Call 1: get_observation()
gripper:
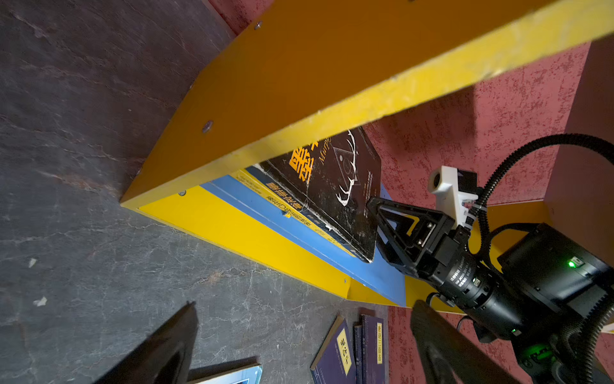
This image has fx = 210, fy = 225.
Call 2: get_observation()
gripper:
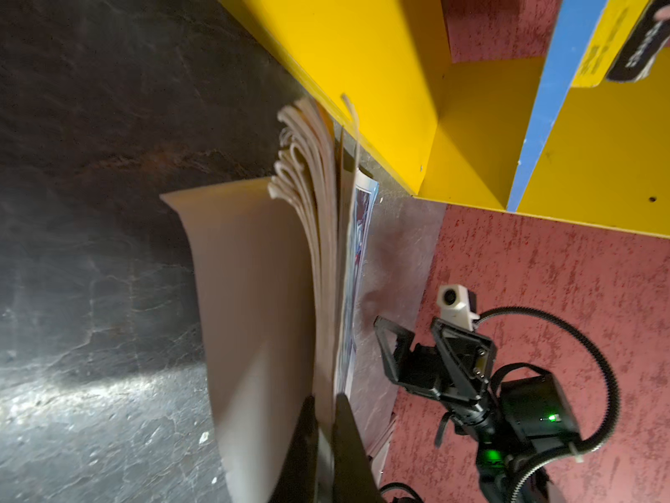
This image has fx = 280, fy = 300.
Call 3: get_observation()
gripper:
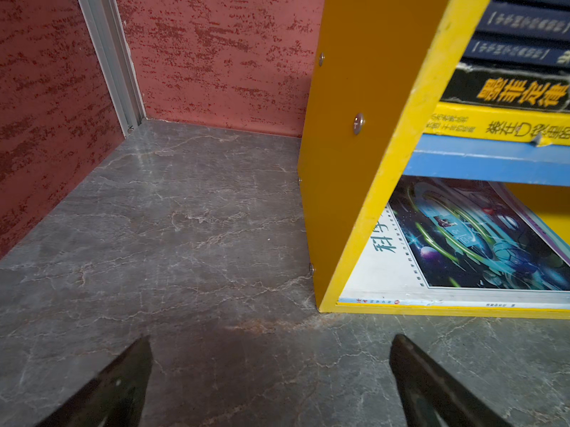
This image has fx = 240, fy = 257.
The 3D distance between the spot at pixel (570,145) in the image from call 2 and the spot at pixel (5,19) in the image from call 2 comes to 20in.
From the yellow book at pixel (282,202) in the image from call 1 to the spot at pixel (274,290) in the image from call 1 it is 9in.
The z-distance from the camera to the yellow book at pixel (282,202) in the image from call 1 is 7in.
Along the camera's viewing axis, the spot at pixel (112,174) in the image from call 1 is 8in out.
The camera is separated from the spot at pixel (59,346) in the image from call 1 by 7in.
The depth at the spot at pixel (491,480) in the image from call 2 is 13in.
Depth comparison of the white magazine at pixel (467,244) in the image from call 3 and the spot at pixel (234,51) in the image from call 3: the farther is the spot at pixel (234,51) in the image from call 3.
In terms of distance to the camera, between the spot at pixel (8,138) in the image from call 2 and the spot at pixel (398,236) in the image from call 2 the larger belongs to the spot at pixel (398,236) in the image from call 2.
